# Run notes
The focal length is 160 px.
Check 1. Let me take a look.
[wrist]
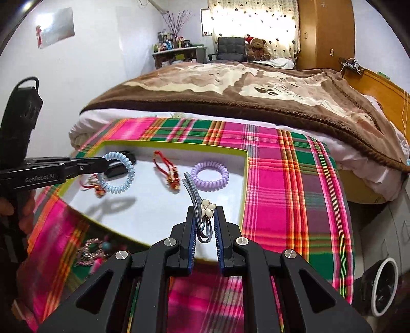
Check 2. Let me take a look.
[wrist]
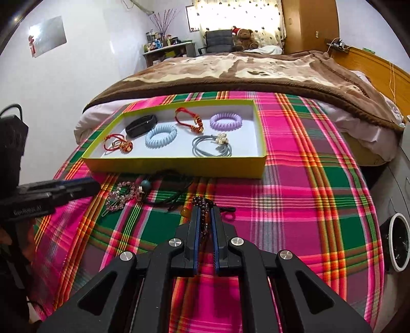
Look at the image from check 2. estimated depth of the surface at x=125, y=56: 1.505 m
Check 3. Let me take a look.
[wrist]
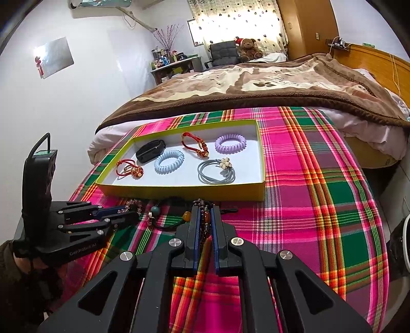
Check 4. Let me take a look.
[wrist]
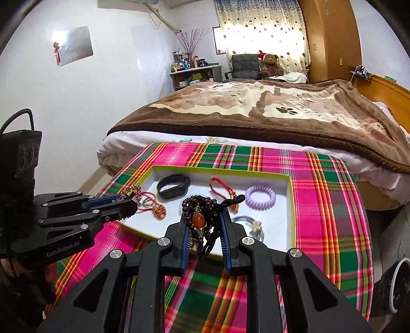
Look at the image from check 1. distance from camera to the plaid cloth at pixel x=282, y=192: 0.195 m
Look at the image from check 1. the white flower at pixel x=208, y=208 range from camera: 0.129 m
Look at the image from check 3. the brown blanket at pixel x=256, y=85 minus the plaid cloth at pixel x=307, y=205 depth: 0.610 m
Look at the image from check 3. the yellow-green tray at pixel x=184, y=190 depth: 0.184 m
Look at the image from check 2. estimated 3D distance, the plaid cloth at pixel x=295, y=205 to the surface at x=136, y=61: 2.549 m
